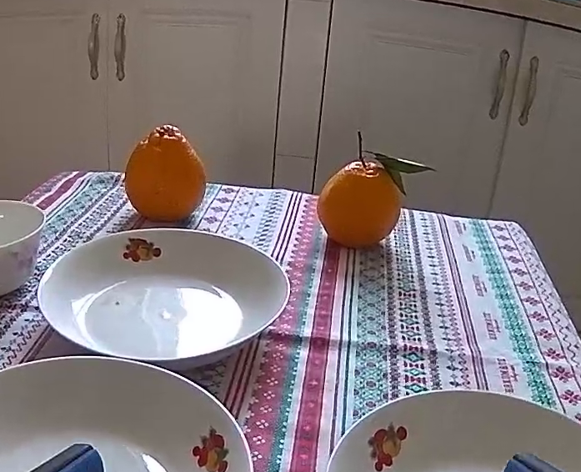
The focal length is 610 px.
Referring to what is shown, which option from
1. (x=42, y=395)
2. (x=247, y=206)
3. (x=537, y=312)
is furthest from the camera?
(x=247, y=206)

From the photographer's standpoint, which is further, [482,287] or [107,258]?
[482,287]

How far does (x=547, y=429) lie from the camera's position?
1.090ft

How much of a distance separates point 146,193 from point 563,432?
435 mm

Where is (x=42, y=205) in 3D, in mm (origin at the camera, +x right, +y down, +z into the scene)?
(-269, -38, 641)

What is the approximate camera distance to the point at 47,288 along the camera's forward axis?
426 millimetres

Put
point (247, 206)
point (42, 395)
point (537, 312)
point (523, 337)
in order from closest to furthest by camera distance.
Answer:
point (42, 395) → point (523, 337) → point (537, 312) → point (247, 206)

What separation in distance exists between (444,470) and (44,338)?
0.941ft

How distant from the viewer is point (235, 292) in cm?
48.5

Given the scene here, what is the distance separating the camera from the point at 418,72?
120.0 cm

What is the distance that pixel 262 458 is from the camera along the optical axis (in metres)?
0.330

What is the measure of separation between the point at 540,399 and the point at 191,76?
104.3cm

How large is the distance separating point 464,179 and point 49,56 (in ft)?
3.086

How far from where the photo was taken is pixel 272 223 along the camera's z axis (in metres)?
0.637

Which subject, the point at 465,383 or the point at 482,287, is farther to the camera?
the point at 482,287

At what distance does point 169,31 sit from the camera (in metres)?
1.228

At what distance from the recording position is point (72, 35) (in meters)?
1.248

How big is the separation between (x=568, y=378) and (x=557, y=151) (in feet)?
2.972

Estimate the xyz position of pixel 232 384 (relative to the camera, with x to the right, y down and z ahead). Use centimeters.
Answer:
(-3.8, 9.6, 39.5)

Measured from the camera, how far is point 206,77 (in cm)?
125.9

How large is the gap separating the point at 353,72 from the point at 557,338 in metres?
0.850

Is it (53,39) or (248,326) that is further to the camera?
(53,39)

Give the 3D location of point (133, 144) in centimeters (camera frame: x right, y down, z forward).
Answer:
(-34.3, -20.5, 133.4)
